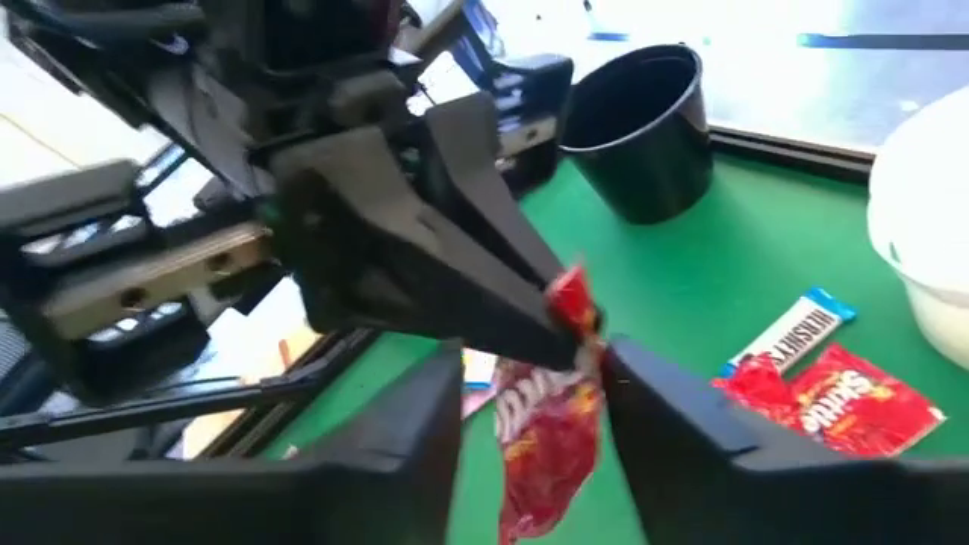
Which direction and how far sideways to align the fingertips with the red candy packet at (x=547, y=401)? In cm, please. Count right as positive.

0.2

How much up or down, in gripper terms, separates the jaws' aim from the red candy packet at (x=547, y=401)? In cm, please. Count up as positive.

-1.4

